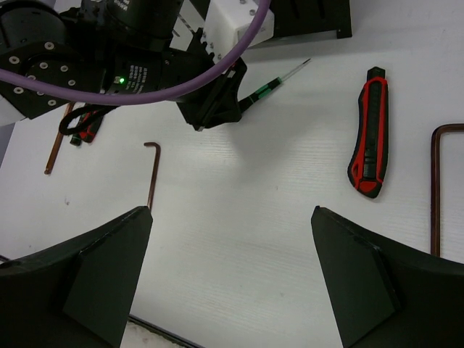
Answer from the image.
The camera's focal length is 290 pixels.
Were this image turned on its side clockwise, would the green screwdriver at (245, 103) be shown above or below the hex key at (454, 127)?
A) above
B) below
=> A) above
If motion from the green screwdriver at (245, 103)'s position to the hex key at (454, 127)'s position continued one more equal step, would it end up to the left or right of the hex key at (454, 127)?
A) right
B) left
=> A) right
